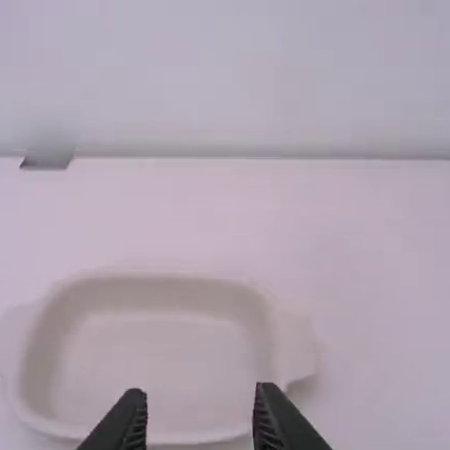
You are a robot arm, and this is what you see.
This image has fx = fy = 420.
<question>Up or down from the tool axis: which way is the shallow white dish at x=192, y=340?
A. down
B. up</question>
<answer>A.</answer>
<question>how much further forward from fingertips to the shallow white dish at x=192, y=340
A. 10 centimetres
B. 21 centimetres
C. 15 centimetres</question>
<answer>B.</answer>
